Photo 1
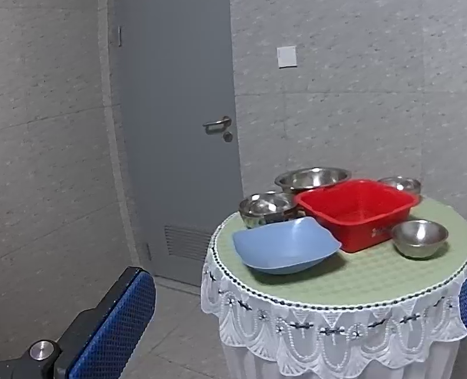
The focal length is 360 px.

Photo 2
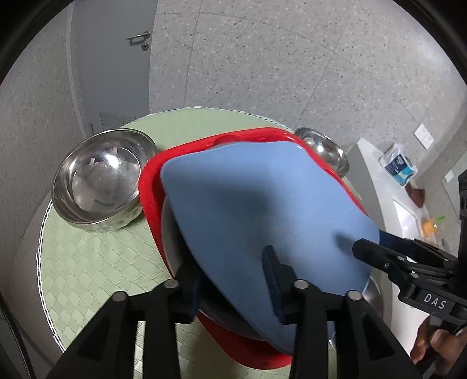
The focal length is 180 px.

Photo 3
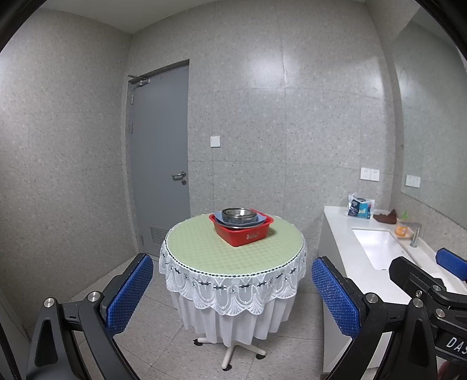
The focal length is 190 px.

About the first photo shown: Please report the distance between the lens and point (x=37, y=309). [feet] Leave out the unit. 5.7
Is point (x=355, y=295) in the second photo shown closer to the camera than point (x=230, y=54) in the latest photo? Yes
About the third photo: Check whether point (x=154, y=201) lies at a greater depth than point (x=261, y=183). Yes
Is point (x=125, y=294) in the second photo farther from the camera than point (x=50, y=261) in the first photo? No
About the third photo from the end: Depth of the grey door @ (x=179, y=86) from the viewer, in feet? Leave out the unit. 6.1
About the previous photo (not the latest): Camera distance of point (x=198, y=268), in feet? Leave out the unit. 0.3
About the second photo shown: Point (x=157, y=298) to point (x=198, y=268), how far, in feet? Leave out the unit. 0.1
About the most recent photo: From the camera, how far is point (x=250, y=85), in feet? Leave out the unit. 4.2
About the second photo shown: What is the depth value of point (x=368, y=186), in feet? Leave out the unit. 1.9
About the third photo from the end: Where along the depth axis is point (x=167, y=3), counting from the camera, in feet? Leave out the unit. 5.7
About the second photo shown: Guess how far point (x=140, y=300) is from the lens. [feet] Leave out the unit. 0.2
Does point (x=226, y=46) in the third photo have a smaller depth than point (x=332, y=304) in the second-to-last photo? No
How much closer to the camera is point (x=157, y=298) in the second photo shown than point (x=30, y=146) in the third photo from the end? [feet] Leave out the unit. 5.4
